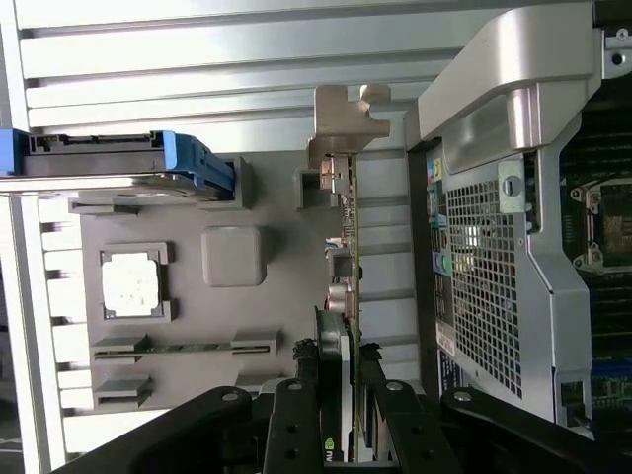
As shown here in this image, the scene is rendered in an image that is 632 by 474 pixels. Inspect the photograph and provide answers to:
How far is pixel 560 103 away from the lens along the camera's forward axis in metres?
0.16

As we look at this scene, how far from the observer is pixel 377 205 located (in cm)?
32.8

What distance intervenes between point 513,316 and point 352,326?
3.70 inches

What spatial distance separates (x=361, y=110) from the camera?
5.08 inches

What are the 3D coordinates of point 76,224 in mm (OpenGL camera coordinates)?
(-201, 15, -326)

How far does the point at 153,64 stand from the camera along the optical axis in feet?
1.05

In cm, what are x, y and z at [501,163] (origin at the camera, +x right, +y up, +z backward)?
(8.5, 3.6, -17.5)

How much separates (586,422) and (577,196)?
0.21 m

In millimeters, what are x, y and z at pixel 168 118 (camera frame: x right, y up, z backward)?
(-123, 103, -324)

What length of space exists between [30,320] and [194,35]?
279 mm

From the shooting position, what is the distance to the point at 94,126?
0.32 m

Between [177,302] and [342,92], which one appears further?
[177,302]

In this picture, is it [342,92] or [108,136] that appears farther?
[108,136]

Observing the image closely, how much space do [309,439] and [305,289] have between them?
24.5 cm

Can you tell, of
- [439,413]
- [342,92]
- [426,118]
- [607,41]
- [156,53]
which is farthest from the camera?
[156,53]

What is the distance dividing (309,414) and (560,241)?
14.7 centimetres

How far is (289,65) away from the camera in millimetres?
322

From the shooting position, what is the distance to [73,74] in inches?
12.67

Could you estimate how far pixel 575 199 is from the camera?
0.31m

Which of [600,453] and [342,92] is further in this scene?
[342,92]

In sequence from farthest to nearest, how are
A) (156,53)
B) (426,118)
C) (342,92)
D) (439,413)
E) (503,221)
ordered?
(156,53)
(426,118)
(503,221)
(342,92)
(439,413)

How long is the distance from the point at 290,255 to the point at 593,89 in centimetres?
22.6

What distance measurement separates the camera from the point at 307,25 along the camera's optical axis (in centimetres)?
32.0
